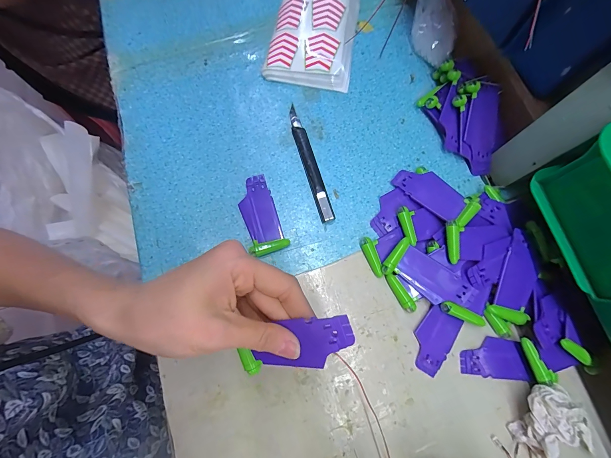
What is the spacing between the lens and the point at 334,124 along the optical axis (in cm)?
36.4

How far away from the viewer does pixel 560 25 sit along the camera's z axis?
0.831ft

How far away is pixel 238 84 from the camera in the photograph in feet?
1.243

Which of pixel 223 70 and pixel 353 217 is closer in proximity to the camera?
pixel 353 217

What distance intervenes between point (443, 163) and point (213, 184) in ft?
0.891

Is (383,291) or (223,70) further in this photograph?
(223,70)

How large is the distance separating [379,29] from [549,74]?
21.9 cm

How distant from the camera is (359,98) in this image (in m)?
0.372

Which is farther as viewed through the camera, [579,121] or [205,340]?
[579,121]

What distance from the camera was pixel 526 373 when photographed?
29.0 centimetres

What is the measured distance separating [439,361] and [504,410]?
7.4 cm

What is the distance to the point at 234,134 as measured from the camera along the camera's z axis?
0.360 metres

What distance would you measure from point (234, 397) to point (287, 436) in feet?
0.203

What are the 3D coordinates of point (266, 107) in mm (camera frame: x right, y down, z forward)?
(-49, -150, 368)

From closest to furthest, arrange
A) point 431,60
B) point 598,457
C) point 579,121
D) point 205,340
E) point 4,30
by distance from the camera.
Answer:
point 205,340 → point 579,121 → point 598,457 → point 431,60 → point 4,30

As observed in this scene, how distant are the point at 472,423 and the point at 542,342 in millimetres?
102

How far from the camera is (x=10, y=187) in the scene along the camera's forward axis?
1.576 ft

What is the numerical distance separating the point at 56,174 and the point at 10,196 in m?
0.126

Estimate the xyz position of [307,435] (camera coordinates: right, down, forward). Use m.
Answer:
(0.002, 0.197, 0.284)

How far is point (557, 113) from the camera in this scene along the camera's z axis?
10.06 inches

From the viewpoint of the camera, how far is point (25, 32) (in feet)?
1.457

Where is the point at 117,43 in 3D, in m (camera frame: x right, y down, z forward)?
(-0.240, -0.237, 0.381)

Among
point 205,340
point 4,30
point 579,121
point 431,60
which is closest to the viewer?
point 205,340
